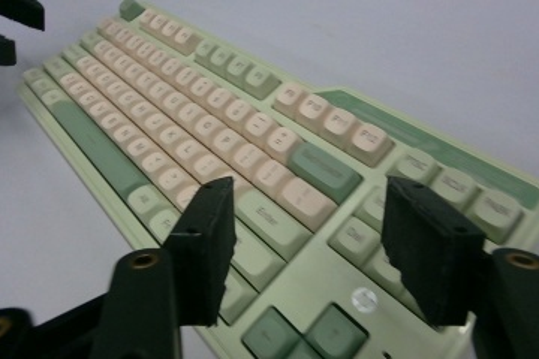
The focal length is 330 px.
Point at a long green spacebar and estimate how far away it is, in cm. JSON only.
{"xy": [126, 178], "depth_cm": 19.2}
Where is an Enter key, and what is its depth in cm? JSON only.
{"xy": [313, 163], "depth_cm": 16.7}
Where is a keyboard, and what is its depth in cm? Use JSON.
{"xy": [168, 114], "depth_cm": 22.0}
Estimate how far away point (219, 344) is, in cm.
13.8
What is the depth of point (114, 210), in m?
0.19
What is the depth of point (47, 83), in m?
0.26
